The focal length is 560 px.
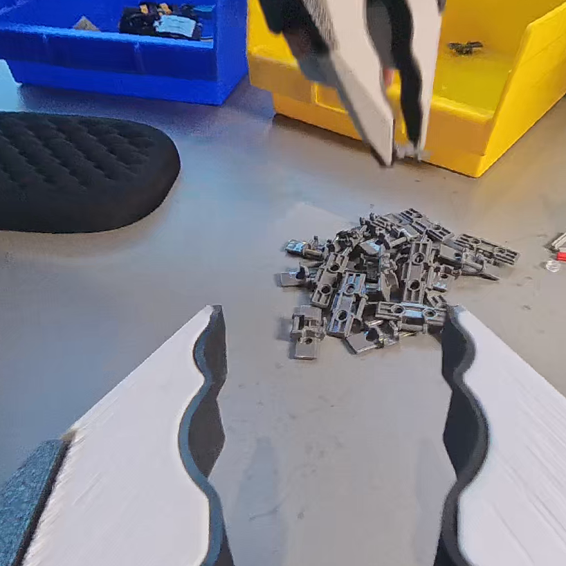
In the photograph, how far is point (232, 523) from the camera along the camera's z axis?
202 millimetres

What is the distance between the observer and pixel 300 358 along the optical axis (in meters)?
0.270

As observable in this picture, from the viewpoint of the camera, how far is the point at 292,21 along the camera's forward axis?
294 millimetres

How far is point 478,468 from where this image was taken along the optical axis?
3.15 inches

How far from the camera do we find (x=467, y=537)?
0.068 metres

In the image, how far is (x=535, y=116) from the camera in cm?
46.0
